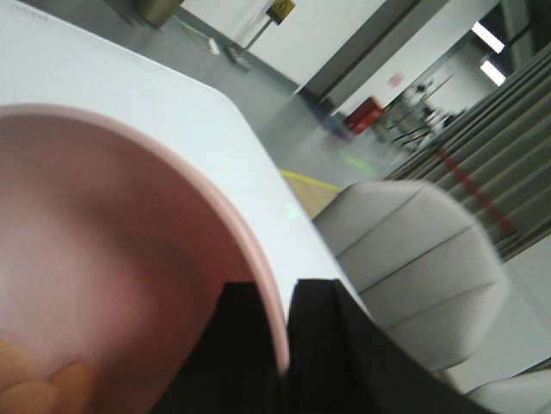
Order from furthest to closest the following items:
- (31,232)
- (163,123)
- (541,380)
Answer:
(541,380) > (163,123) > (31,232)

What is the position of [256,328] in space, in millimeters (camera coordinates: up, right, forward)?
(-29, -4, 94)

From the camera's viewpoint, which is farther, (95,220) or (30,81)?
(30,81)

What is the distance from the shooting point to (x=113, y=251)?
0.15m

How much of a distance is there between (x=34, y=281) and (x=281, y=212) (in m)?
0.53

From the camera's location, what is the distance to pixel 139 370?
0.499ft

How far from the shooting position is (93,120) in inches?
4.00

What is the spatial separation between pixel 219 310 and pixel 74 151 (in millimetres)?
60

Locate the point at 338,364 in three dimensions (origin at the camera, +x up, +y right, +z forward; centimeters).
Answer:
(-3.4, 1.3, 8.6)

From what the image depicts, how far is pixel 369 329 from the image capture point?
0.295ft

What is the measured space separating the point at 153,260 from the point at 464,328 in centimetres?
94.3

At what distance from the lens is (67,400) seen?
0.14m

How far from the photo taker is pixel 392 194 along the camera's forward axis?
1077 mm

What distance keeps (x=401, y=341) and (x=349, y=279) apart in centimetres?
20.4

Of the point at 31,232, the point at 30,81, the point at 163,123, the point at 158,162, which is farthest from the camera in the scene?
the point at 163,123

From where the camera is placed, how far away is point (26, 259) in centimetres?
14.5

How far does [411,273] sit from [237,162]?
62.8 cm

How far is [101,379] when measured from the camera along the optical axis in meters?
0.15

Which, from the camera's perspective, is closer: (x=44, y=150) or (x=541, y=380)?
(x=44, y=150)

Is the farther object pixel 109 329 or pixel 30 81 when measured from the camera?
pixel 30 81

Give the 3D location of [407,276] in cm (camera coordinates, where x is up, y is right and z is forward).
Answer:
(-20.1, 34.2, 108.1)

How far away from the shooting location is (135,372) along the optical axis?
0.15 metres

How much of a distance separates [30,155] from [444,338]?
989 millimetres
